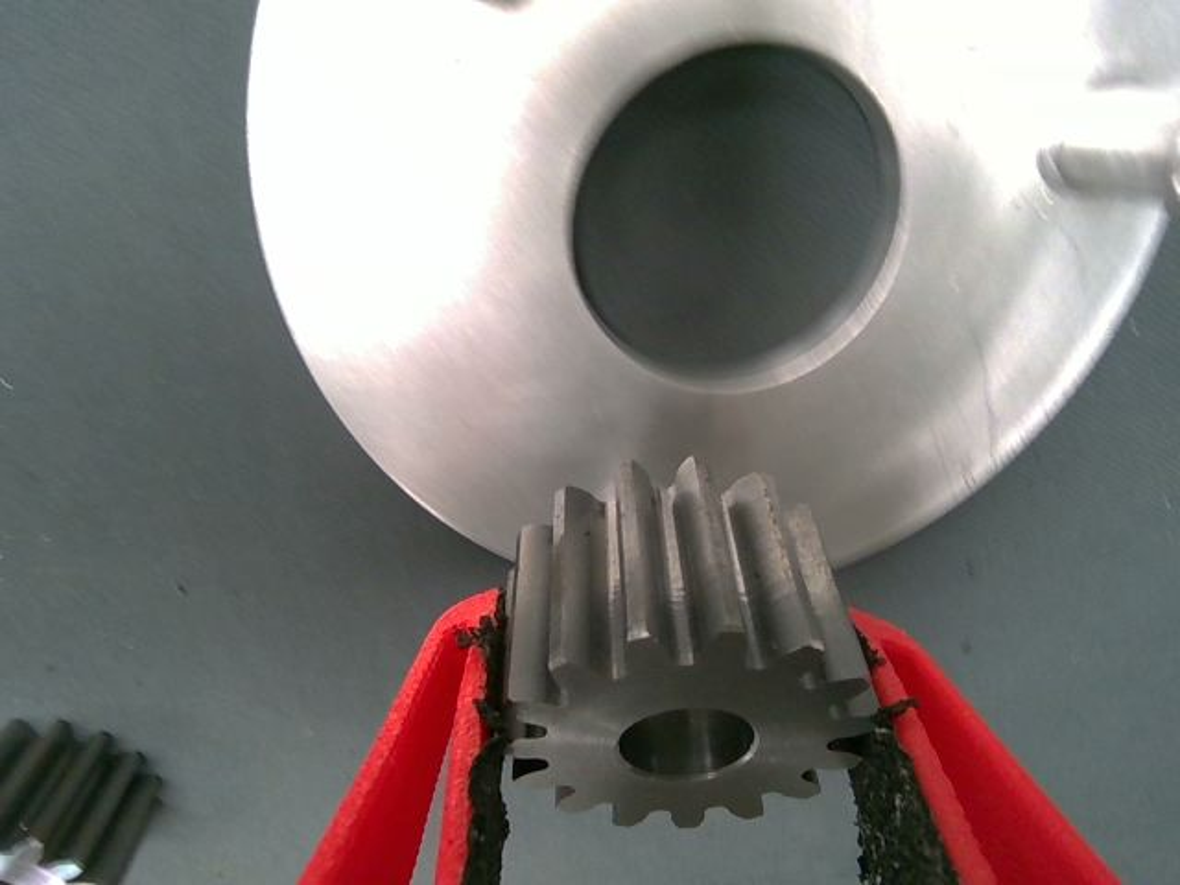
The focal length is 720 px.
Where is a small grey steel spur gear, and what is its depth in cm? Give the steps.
Position in the image: (679, 679)
Edge pixels: (505, 703), (838, 588)
Size in pixels = sqrt((838 - 505)^2 + (703 - 588)^2) = 352 px
Real size: about 3.8 cm
Depth = focal length * real size / size in pixels = 720 * 3.8 / 352 = 7.8 cm
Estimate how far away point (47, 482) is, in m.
0.121
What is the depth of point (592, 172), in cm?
10.3
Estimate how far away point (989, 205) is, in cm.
10.4
